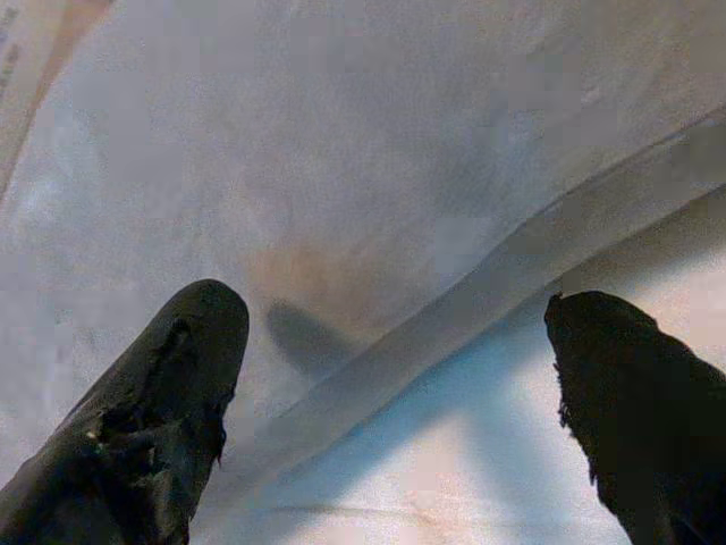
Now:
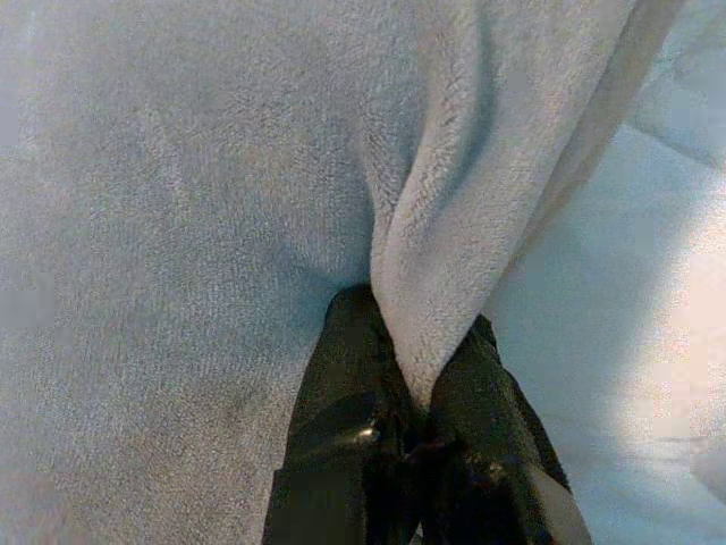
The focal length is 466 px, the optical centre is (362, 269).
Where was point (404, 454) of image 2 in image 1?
on the gripper
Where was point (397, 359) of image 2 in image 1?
moved
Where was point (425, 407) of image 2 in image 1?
moved
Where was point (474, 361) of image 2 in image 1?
on the gripper
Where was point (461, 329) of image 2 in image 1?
moved
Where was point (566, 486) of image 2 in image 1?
on the gripper
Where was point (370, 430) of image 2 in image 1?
moved
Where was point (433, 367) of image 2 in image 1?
moved
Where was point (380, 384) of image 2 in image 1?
on the gripper
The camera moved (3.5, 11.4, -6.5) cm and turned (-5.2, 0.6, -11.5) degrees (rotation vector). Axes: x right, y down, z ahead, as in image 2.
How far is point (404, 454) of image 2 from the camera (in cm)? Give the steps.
In image 1: it moves with the camera, so can't triangulate
Depth by eye ≈ 6.3 cm
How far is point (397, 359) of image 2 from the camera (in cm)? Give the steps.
In image 1: it moved, so can't triangulate
Depth by eye ≈ 7.0 cm
